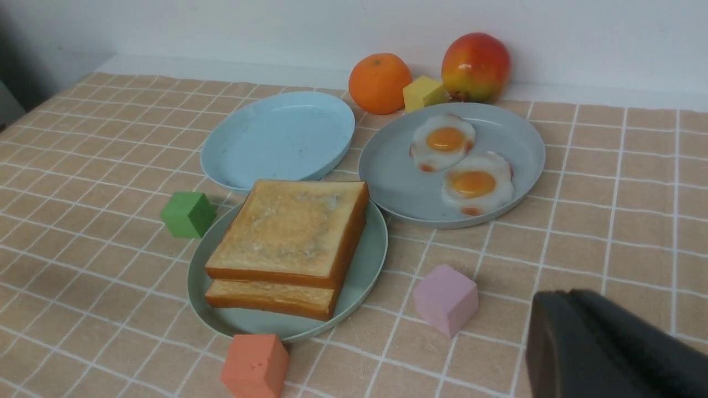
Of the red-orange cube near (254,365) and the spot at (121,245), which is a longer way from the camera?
spot at (121,245)
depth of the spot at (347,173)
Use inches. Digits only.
21.9
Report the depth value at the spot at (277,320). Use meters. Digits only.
0.433
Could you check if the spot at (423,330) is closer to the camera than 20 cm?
no
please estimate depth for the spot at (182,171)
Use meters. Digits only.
0.634
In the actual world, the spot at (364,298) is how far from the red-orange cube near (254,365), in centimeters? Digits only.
10.1
